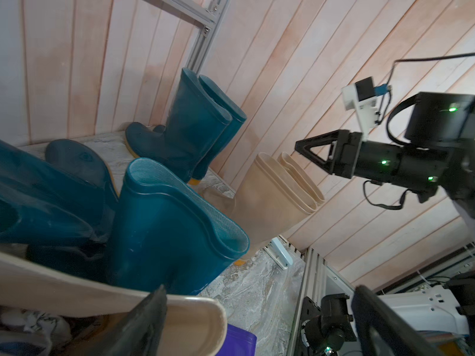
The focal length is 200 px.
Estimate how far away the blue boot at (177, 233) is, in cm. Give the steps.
Real span ~ 15.0 cm
Edge pixels: (115, 217), (245, 252)
Span in the image = sqrt((245 - 115)**2 + (252 - 217)**2) = 135 px
Distance = focal length * real span / span in the image = 200 * 15.0 / 135 = 22.2 cm
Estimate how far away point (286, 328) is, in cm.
50.3
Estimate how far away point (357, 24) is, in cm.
52.4
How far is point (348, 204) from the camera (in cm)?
69.2
